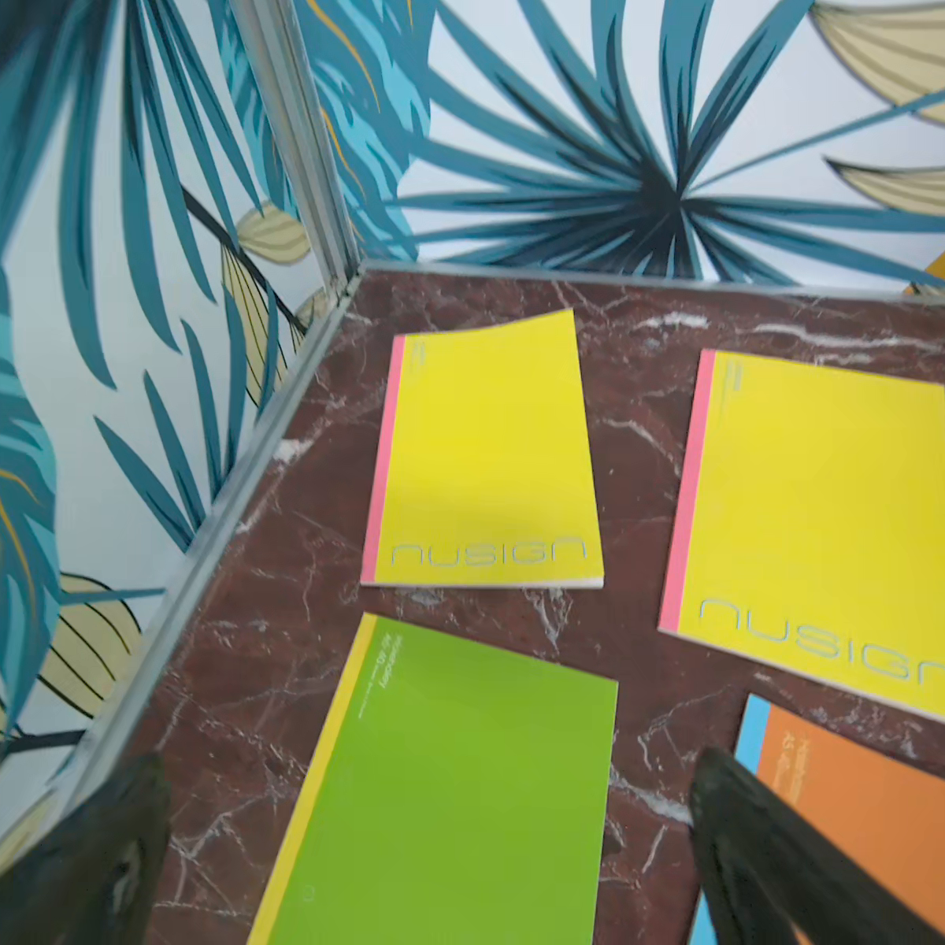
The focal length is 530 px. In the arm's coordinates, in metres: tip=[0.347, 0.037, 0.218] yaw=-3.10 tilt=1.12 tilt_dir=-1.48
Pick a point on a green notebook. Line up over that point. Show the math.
Green notebook: pixel (449, 801)
Going straight down, the gripper lands at: (465, 847)
Offset right in the picture: about -0.007 m
Offset up in the picture: about 0.018 m
Picture right, in the arm's axes = (cos(yaw), sin(yaw)) = (cos(-3.10), sin(-3.10)) = (-0.999, -0.042)
Picture up, in the arm's axes = (-sin(yaw), cos(yaw)) = (0.042, -0.999)
Move = offset right * picture right + offset up * picture up = -0.007 * (-0.999, -0.042) + 0.018 * (0.042, -0.999) = (0.008, -0.018) m
Target = tip + move = (0.347, 0.037) + (0.008, -0.018) = (0.355, 0.019) m
Distance to move = sqrt(0.008^2 + (-0.018)^2) = 0.01970 m
Lined up before moving (within 0.02 m)? 0.01970 < 0.02, so yes
